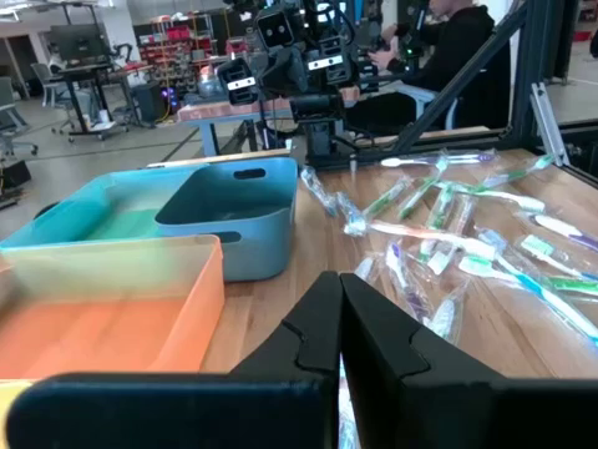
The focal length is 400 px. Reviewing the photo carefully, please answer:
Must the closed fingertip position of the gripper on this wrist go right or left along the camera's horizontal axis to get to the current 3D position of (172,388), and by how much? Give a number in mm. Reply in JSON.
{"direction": "left", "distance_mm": 22}

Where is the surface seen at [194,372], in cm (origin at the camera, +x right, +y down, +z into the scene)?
(-8.1, 11.5, 31.4)

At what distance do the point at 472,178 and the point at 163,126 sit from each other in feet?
18.473

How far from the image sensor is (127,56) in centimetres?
494.9

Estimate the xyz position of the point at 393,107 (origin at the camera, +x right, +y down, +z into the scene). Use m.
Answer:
(0.448, -0.554, 1.919)

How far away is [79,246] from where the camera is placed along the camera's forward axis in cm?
39.6

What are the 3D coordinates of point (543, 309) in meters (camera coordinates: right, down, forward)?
(0.205, 0.072, 0.333)

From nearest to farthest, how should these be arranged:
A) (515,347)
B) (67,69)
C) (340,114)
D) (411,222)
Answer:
(515,347)
(411,222)
(340,114)
(67,69)

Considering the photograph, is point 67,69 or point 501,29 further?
point 67,69

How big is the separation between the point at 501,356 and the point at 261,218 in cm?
22.7

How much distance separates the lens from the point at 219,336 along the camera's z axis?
0.363 meters

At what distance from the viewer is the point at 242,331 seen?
36.4 centimetres

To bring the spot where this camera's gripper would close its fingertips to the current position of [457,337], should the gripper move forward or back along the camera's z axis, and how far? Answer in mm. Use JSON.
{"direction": "forward", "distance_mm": 208}

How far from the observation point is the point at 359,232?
0.499 metres

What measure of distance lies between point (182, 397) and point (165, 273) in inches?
15.22

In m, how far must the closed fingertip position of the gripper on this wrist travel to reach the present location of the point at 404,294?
0.282

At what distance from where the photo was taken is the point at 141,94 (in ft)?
17.689

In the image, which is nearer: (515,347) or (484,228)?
(515,347)

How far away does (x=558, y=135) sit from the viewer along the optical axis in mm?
652

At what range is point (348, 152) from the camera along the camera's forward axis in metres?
0.747

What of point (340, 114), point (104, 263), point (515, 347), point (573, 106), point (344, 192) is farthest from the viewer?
point (573, 106)

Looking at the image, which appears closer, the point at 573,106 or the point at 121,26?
the point at 573,106

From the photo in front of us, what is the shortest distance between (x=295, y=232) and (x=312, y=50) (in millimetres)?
251

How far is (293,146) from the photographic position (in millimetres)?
843

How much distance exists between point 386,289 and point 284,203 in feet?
0.762

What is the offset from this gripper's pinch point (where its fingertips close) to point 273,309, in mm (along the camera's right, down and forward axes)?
(-35, 62, 278)

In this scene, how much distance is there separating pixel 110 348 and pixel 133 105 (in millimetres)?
5777
